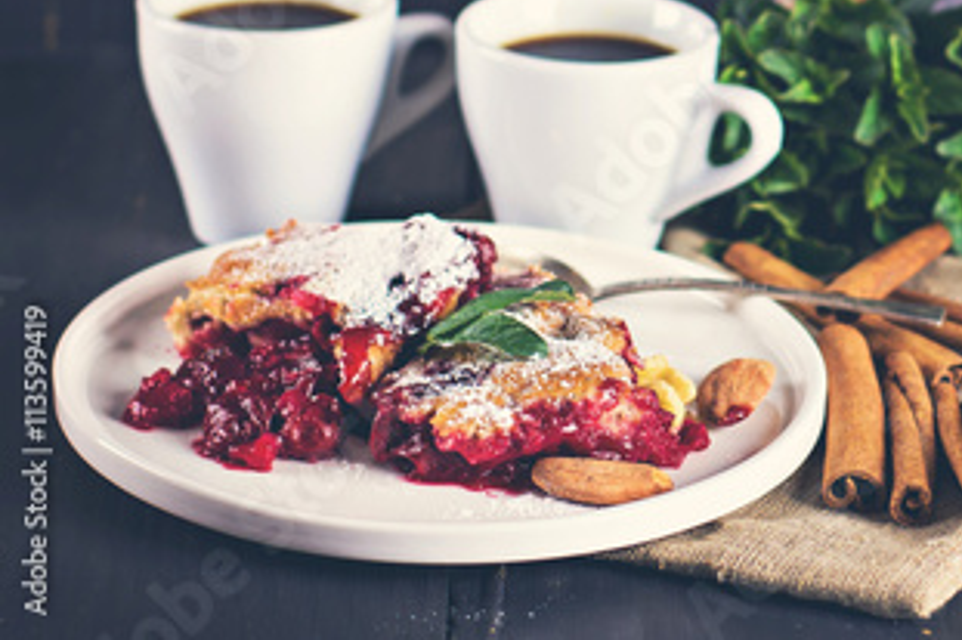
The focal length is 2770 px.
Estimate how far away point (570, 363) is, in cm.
63.0
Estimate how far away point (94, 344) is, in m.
0.665
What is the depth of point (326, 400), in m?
0.632
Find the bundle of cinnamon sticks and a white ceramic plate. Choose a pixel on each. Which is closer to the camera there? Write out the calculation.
Bundle of cinnamon sticks: at (910, 381), depth ≈ 67.7 cm
White ceramic plate: at (440, 514), depth ≈ 60.3 cm
Comparison: 60.3 < 67.7
Answer: white ceramic plate
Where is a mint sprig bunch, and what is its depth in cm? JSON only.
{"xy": [876, 109], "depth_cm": 76.5}
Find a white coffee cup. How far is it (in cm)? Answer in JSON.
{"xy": [601, 112], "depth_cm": 72.7}
